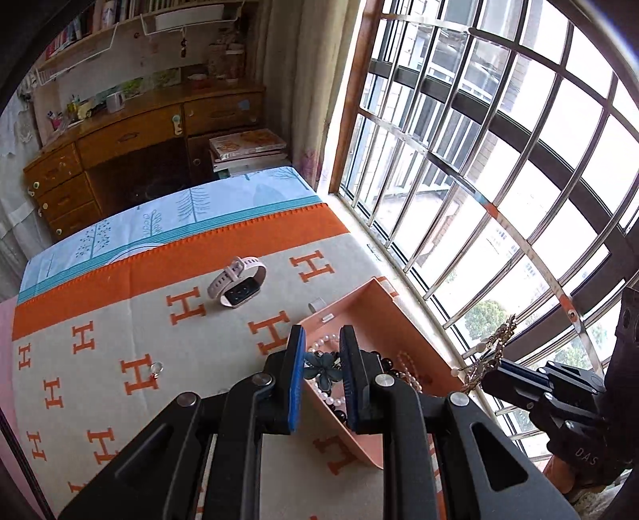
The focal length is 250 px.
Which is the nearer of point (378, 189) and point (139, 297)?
point (139, 297)

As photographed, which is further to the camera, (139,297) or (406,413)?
(139,297)

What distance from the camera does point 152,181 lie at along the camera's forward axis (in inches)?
37.96

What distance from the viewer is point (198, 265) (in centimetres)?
30.6

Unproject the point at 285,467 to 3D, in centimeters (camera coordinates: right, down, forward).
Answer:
(-3.2, 18.9, 18.1)

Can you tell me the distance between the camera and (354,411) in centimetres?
6.9

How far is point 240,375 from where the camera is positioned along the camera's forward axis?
233 mm

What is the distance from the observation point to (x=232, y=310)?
277 millimetres

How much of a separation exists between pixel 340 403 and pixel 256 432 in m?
0.176

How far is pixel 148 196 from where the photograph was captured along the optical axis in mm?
1018

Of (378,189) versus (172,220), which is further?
(378,189)

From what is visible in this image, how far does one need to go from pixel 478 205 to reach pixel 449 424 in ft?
1.930

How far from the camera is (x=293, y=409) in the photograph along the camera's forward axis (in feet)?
0.232

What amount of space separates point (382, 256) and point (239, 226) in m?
0.610

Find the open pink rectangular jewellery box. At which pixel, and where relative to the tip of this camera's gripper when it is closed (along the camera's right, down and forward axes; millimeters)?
(383, 316), offset (78, 18, 150)

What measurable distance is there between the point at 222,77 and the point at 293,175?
37.31 inches

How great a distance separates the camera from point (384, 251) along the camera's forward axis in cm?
86.1

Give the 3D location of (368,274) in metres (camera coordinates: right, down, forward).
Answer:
(0.071, 0.004, 0.339)
